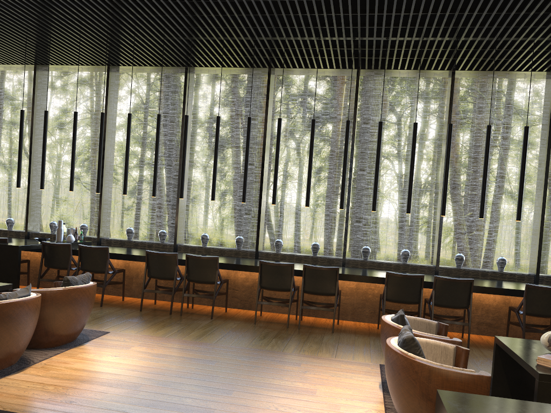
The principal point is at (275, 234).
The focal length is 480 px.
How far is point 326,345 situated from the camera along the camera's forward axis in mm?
5347

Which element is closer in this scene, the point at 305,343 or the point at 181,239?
the point at 305,343

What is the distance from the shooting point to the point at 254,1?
18.6 ft

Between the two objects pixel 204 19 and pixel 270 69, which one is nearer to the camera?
pixel 204 19

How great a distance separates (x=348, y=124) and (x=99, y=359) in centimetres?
448

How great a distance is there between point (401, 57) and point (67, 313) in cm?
580

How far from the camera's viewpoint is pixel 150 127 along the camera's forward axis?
8.61 meters

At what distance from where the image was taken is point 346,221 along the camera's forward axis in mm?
7940

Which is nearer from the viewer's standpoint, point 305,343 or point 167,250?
point 305,343

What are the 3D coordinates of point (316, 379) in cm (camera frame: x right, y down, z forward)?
(35, 127, 416)

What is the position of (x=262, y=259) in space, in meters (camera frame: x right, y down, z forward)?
(-0.23, 0.43, 8.29)

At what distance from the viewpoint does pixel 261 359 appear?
15.2 ft

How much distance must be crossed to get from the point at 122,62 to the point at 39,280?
4.09 meters

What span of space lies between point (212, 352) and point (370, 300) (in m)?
2.79

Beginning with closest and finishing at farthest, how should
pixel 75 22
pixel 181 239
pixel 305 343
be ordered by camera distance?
pixel 305 343, pixel 75 22, pixel 181 239

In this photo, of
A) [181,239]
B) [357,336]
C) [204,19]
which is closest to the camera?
[357,336]

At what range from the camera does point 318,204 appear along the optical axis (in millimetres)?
21015

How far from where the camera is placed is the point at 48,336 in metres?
4.45

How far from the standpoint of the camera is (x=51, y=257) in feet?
22.2

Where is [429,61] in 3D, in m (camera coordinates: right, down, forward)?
(2.47, -2.78, 7.63)

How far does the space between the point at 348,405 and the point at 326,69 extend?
19.5 ft

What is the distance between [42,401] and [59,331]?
129 cm

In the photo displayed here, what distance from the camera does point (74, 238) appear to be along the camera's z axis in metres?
7.77
